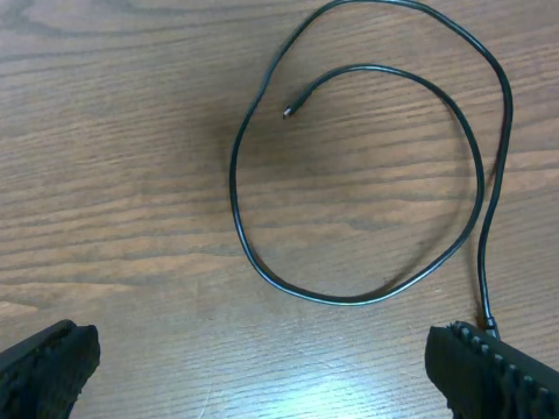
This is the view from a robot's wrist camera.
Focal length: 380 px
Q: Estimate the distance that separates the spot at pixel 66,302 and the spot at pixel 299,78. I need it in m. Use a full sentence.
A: In the real scene, the spot at pixel 66,302 and the spot at pixel 299,78 are separated by 0.249 m, point to point.
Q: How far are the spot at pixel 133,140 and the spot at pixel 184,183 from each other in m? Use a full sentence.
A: The real-world distance between the spot at pixel 133,140 and the spot at pixel 184,183 is approximately 0.056 m.
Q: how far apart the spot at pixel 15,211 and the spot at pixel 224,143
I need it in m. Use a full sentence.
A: The distance of the spot at pixel 15,211 from the spot at pixel 224,143 is about 0.172 m.
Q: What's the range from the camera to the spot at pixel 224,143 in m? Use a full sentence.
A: The picture puts the spot at pixel 224,143 at a depth of 0.296 m.
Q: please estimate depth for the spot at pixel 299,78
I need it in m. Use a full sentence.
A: The picture puts the spot at pixel 299,78 at a depth of 0.306 m.
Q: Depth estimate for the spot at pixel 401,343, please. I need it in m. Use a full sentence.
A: The camera is separated from the spot at pixel 401,343 by 0.269 m.
